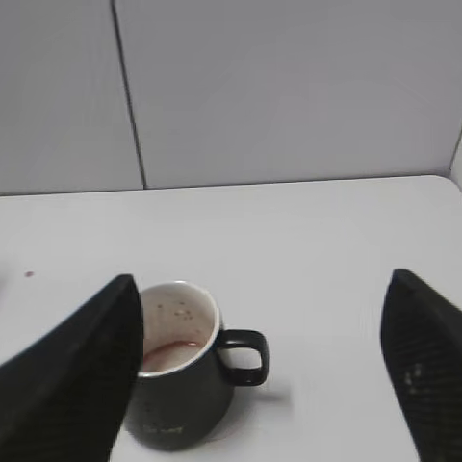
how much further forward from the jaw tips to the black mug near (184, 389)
13.2 cm
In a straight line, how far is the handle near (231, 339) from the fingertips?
21.7 cm
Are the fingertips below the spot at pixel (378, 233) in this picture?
yes
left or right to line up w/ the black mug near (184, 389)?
left
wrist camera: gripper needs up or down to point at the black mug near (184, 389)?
down
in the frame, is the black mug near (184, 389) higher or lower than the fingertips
lower
